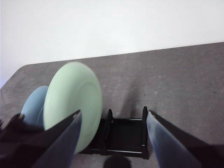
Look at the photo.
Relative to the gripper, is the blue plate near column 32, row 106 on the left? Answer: Yes.
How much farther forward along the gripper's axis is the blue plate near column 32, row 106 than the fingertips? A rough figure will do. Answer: 0.26m.
